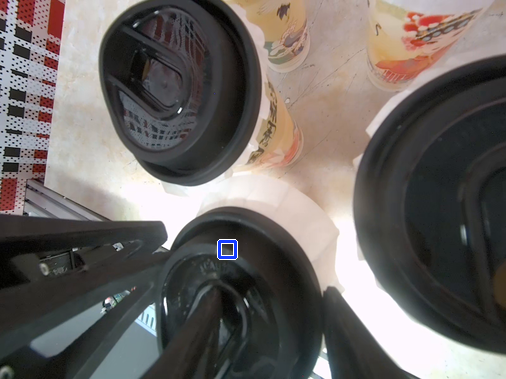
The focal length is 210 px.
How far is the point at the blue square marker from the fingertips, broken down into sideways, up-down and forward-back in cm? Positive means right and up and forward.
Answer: (-1.8, 2.8, 0.4)
